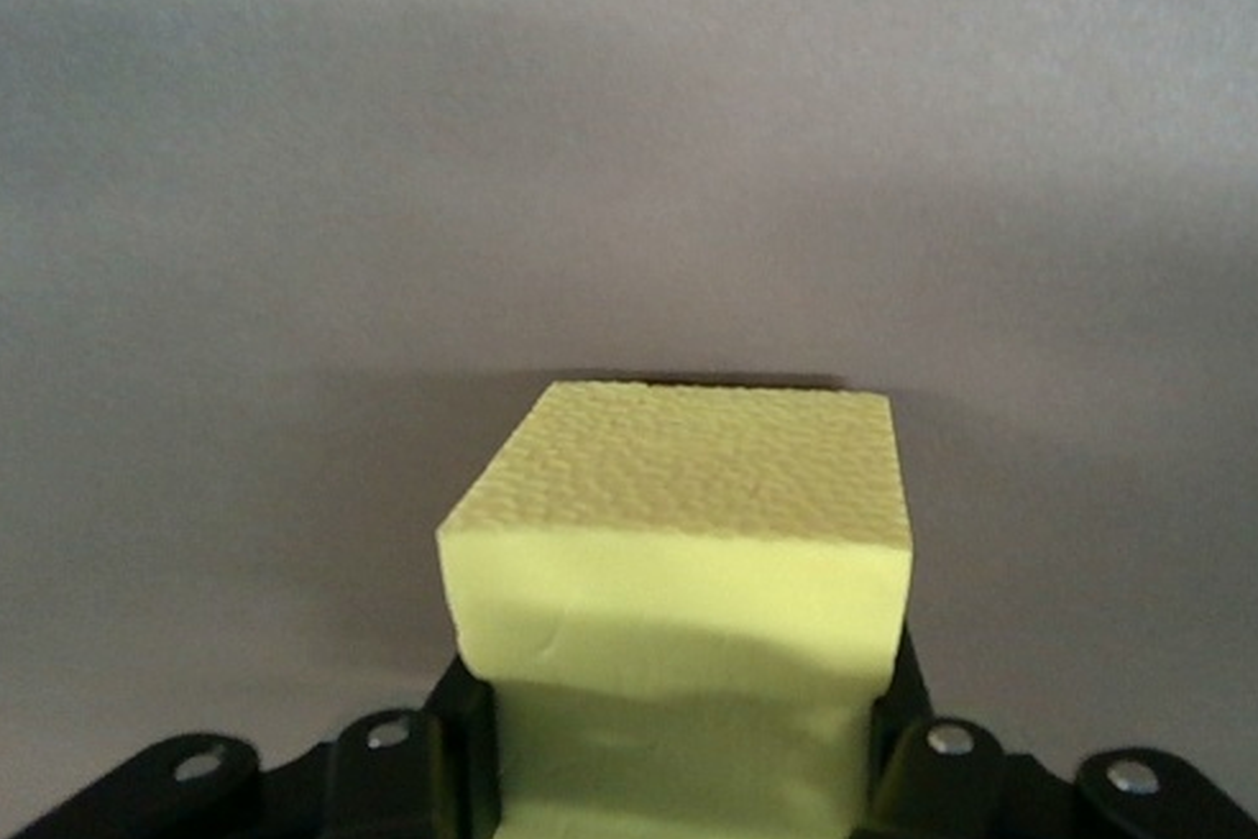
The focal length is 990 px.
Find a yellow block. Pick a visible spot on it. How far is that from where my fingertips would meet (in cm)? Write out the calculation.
Where the fingertips would meet: pixel (695, 682), depth ≈ 16.4 cm
Yellow block: pixel (678, 558), depth ≈ 12.2 cm
Forward = object depth - fingertip depth = 12.2 - 16.4 = -4.2 cm
Right of the fingertips ≈ 0.1 cm
Down from the fingertips ≈ -3.1 cm
Straight-line distance = √(forward² + right² + down²) = √((-4.2)² + 0.1² + (-3.1)²) = 5.2 cm
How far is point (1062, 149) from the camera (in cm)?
17.8
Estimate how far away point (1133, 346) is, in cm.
18.9
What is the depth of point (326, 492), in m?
0.191
